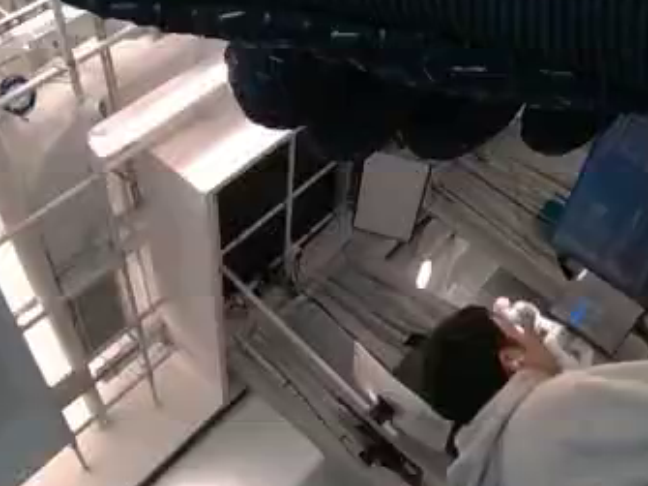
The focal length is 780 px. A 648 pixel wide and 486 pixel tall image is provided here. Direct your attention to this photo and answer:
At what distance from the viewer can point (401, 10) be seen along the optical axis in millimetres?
66

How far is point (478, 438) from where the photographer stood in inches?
45.59

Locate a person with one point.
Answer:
(623, 448)

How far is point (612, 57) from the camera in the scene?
0.06 m

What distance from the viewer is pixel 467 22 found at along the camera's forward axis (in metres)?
0.06

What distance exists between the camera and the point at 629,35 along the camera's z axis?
0.06 meters
